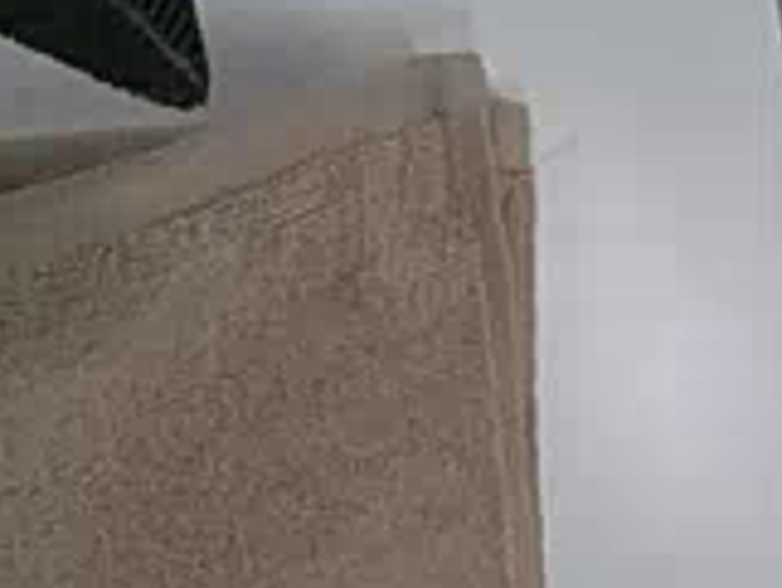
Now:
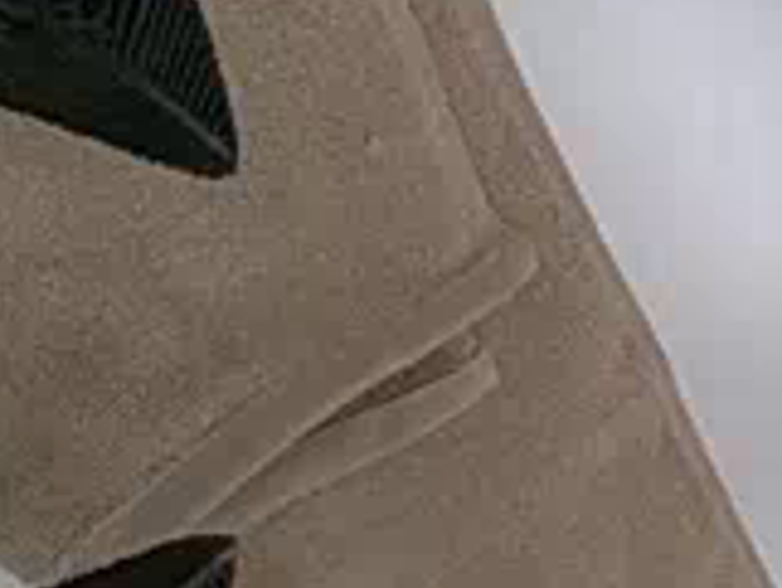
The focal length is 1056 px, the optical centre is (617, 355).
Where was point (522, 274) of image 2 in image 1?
out of view
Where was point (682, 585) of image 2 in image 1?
out of view
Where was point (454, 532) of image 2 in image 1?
out of view
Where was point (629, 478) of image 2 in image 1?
out of view
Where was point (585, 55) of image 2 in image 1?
out of view
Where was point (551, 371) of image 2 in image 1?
out of view
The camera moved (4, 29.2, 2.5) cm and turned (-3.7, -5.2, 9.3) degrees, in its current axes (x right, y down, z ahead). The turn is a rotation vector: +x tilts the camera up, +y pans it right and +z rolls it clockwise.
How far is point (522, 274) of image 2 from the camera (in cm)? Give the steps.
Match in image 1: out of view, so can't triangulate
Estimated depth ≈ 35.0 cm
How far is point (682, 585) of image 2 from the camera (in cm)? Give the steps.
Match in image 1: out of view, so can't triangulate
Estimated depth ≈ 42.4 cm
